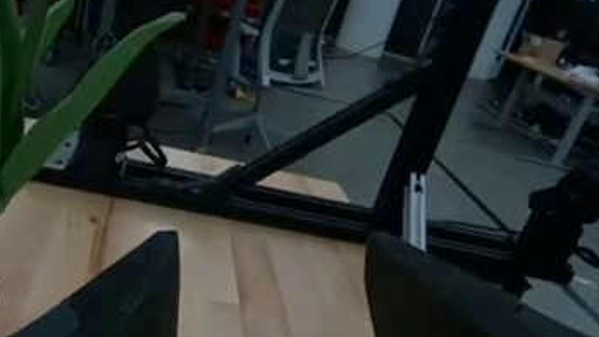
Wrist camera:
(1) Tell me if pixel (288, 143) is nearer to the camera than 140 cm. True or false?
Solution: True
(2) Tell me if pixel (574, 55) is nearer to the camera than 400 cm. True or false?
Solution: False
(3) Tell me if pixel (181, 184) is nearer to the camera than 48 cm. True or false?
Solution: False
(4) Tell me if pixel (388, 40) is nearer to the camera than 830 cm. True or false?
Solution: True
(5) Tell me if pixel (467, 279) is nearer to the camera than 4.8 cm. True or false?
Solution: False
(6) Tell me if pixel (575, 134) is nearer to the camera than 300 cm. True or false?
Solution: False
